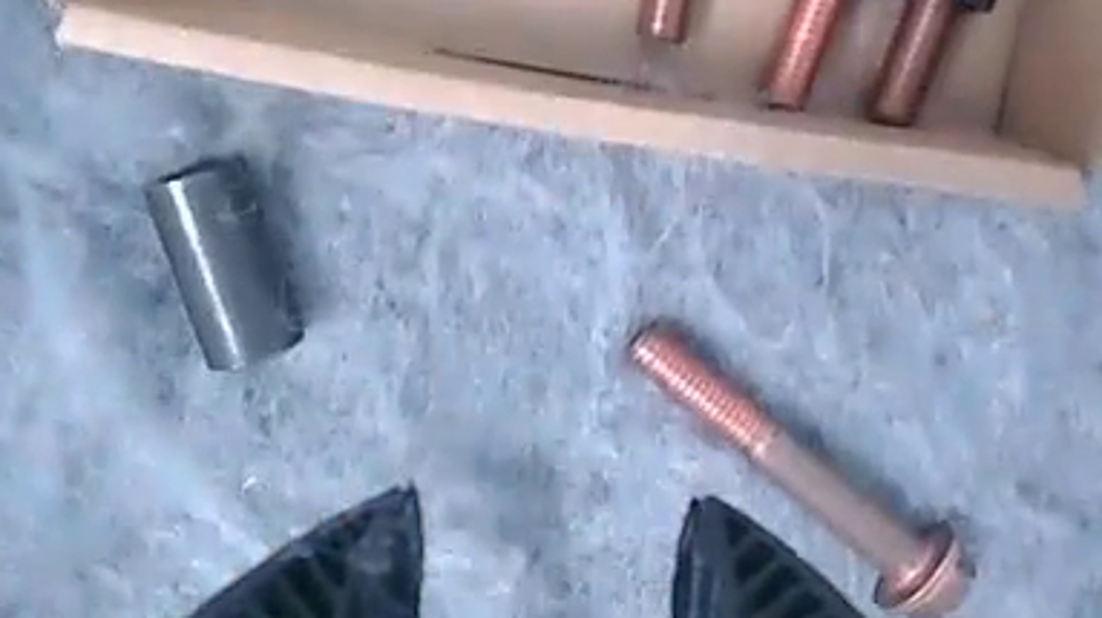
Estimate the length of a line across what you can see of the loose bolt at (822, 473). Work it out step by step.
True size ≈ 7.5 cm
Edges: (666, 322), (957, 604)
Apparent size = sqrt((957 - 666)^2 + (604 - 322)^2) = 405 px
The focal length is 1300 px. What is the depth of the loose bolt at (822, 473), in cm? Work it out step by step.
Distance from the camera = focal length * true size / apparent size = 1300 * 7.5 / 405 = 24.1 cm
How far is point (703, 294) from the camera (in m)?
0.242
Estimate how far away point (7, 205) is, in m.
0.245
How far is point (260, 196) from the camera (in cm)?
24.1
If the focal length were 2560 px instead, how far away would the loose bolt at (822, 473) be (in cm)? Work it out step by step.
Distance from the camera = focal length * true size / apparent size = 2560 * 7.5 / 405 = 47.4 cm
